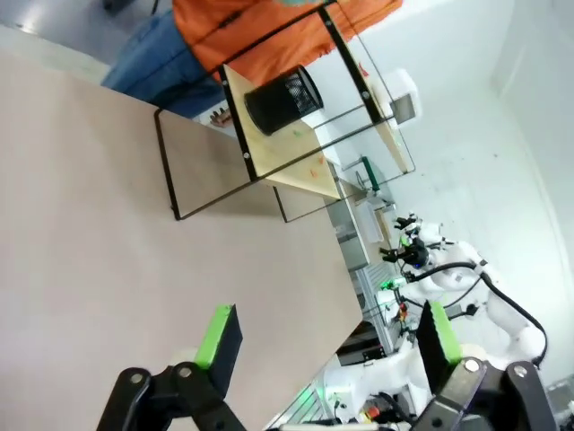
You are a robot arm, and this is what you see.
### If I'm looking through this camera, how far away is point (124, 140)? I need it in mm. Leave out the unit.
448

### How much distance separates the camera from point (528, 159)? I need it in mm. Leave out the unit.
2866

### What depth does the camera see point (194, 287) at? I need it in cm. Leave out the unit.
48.1

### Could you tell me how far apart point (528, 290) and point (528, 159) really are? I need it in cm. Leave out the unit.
146.3

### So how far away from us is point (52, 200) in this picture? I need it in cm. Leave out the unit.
31.1

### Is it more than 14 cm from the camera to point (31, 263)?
yes

